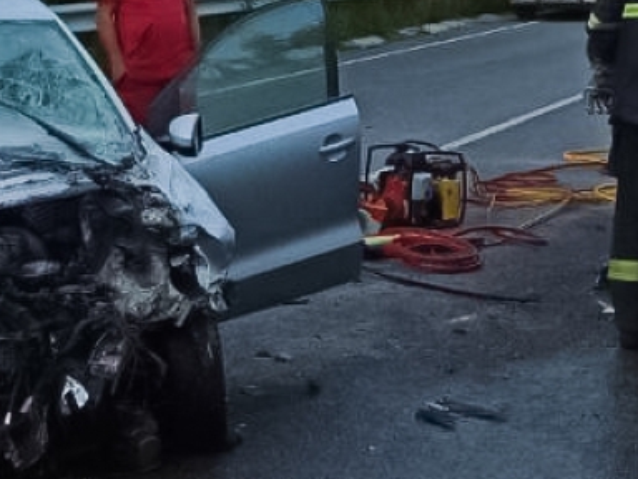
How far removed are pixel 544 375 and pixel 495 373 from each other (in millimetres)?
180

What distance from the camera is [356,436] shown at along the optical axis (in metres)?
6.63

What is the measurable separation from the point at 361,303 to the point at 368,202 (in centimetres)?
184

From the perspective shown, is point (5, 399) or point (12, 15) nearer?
point (5, 399)

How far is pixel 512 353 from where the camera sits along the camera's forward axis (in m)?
7.90

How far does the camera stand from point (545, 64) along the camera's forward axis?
21.5 meters

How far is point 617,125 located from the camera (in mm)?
7978

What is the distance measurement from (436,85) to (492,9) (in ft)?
46.5

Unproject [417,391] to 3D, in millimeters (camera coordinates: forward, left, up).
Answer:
(7259, -356, -547)

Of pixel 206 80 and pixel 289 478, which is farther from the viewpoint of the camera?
pixel 206 80

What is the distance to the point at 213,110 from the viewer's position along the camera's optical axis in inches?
284

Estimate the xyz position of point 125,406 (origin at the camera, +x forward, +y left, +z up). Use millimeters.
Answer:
(6149, 586, -506)

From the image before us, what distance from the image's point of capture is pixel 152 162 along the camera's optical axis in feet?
20.9

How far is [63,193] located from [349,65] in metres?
15.7

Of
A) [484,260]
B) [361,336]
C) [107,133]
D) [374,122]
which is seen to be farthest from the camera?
[374,122]

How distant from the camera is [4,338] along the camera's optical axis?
5.55m

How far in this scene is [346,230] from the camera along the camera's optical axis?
7.53 metres

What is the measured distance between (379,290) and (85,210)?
11.5ft

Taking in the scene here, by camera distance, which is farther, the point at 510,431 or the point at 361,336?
the point at 361,336

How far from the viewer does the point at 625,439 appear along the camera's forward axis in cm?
659

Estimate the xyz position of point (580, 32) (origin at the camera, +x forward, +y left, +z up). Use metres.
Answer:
(27.11, -3.54, 2.80)

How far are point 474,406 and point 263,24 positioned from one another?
64.4 inches

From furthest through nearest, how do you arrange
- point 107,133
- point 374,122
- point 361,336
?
point 374,122, point 361,336, point 107,133
